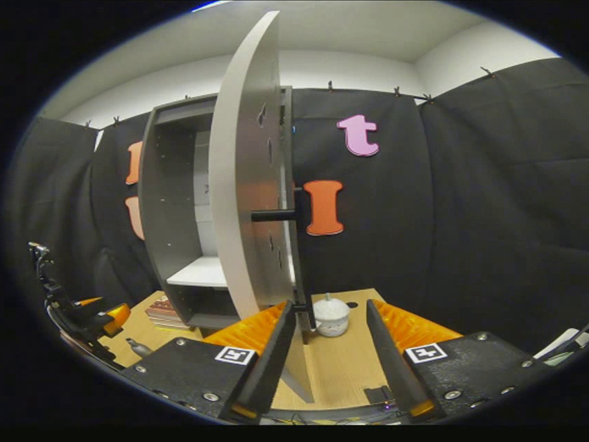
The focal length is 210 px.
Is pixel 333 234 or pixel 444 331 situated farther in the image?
pixel 333 234

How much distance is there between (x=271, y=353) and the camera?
0.082 metres

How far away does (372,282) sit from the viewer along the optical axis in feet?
3.315

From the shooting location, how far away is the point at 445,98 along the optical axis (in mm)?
695

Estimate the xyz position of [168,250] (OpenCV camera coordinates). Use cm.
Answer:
(-39.3, 9.3, 54.3)

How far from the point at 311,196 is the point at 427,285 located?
0.877 meters

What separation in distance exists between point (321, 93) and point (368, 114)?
10.88 inches

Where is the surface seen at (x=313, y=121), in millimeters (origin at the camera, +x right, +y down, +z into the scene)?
(72, -556, 914)

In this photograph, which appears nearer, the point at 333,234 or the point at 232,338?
the point at 232,338

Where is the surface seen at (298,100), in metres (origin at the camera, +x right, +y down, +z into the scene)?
(-0.009, -0.707, 0.906)

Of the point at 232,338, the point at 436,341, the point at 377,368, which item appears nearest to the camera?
the point at 436,341

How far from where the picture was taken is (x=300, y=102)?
90.6 centimetres

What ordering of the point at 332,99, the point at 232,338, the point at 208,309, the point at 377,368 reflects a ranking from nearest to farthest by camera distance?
the point at 232,338, the point at 377,368, the point at 208,309, the point at 332,99

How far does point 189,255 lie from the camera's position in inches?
26.12

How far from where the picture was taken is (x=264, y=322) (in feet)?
0.389

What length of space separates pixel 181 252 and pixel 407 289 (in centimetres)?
112.6

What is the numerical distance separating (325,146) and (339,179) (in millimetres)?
195

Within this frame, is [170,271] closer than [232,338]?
No

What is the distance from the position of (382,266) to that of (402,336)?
1.012 m

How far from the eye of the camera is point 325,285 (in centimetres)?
102.6

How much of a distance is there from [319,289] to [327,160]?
0.724 m

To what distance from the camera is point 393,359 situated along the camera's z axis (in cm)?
6.7

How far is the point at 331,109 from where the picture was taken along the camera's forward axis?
900 mm
